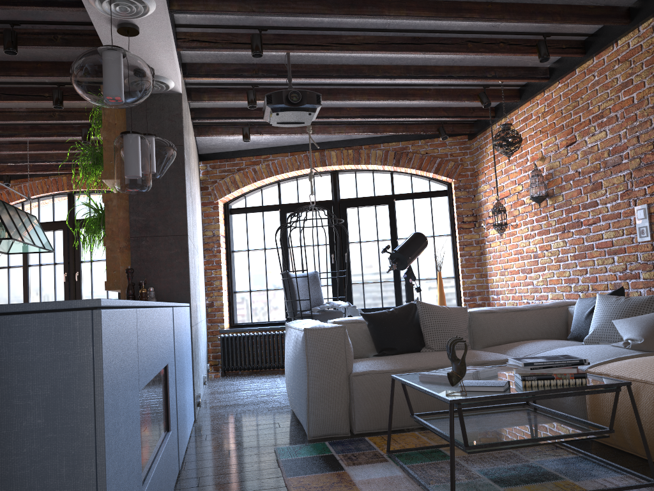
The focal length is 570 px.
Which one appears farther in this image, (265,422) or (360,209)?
(360,209)

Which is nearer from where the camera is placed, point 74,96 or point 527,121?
point 74,96

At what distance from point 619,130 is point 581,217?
2.62 feet

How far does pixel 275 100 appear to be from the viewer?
405 cm

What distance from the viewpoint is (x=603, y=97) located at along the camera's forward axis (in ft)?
14.4

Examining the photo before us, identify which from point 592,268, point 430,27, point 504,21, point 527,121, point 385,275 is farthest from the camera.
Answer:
point 385,275

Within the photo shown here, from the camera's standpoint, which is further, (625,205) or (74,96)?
(74,96)

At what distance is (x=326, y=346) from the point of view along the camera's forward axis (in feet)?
10.9

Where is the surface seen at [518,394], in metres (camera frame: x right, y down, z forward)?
(0.72, 0.55, 2.14)

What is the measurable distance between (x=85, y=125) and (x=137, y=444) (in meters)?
4.94

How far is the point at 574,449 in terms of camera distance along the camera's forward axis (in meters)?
2.67

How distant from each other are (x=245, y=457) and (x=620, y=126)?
352cm

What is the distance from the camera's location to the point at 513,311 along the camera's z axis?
438cm

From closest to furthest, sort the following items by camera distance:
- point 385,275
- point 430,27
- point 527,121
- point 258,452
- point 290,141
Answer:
point 258,452
point 430,27
point 527,121
point 290,141
point 385,275

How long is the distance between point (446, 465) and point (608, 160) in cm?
291

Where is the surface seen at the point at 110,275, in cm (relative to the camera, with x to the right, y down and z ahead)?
(-160, 19, 418)

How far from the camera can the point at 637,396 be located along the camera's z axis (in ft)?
8.34

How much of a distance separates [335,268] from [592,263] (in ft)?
10.6

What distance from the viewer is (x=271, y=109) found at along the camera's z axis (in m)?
4.09

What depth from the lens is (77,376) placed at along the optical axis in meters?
1.19

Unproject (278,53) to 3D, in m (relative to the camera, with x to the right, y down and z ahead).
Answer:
(-0.38, -1.52, 4.40)

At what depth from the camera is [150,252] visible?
410 centimetres

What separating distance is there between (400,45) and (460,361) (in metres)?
2.84
